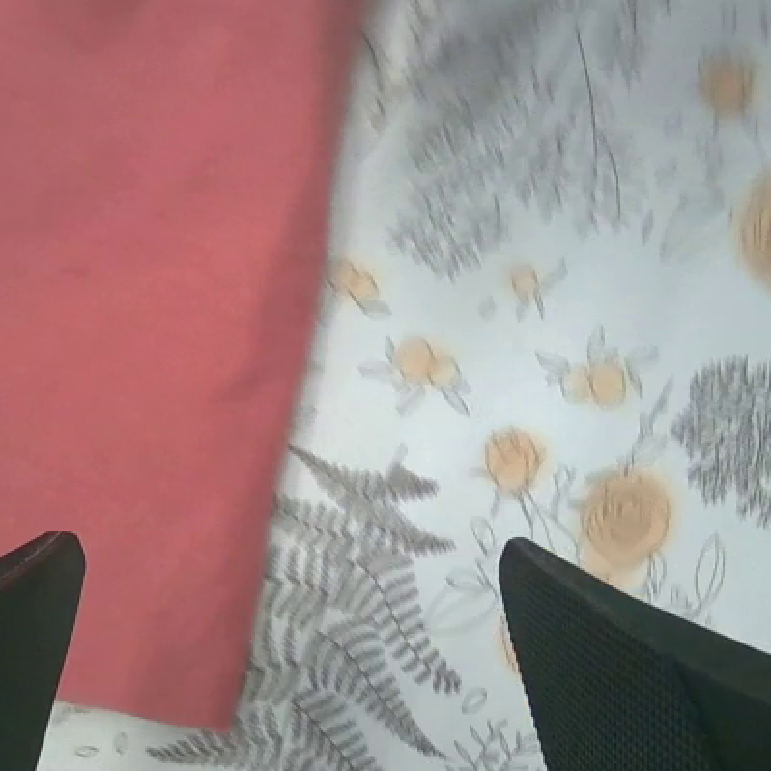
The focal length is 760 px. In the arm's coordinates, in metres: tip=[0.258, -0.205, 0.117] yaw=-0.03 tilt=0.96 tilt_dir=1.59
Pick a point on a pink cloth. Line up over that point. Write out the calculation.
Pink cloth: at (8, 227)
Going straight down, the gripper lands at: (311, 541)
Gap right in the image: about -0.096 m
Gap up in the image: about 0.100 m
Image right, in the arm's axes = (cos(yaw), sin(yaw)) = (cos(-0.03), sin(-0.03)) = (1.000, -0.030)
Image up, in the arm's axes = (-sin(yaw), cos(yaw)) = (0.030, 1.000)
Move = gap right * image right + gap up * image up = -0.096 * (1.000, -0.030) + 0.100 * (0.030, 1.000) = (-0.093, 0.103) m
Goal = tip + move = (0.258, -0.205) + (-0.093, 0.103) = (0.165, -0.102) m
Length of the move = sqrt((-0.093)^2 + 0.103^2) = 0.139 m
Lined up to begin with (within 0.02 m)? 0.139 >= 0.02, so no
